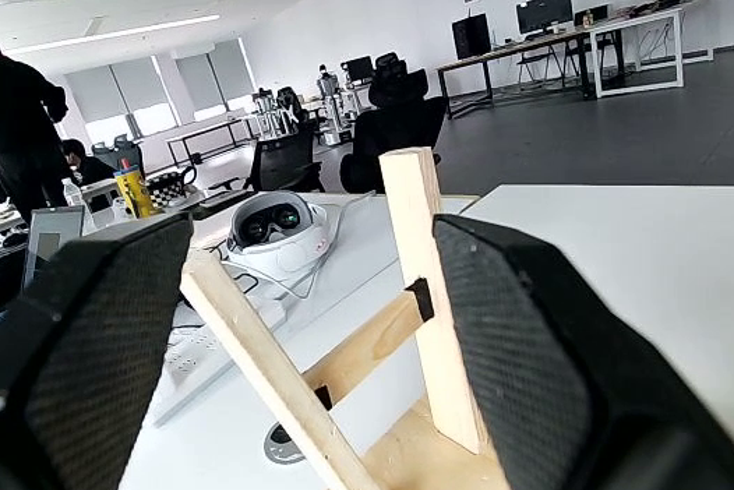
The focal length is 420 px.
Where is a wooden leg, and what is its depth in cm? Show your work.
Location: (409, 168)
Edges: (404, 149), (461, 444)
Span in pixels = sqrt((461 - 404)**2 + (444 - 149)**2) = 300 px
Actual span ~ 21.7 cm
Distance from the camera = focal length * actual span / span in pixels = 420 * 21.7 / 300 = 30.4 cm
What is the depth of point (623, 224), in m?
0.559
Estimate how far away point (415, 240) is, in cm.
30.8
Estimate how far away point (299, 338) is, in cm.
54.0
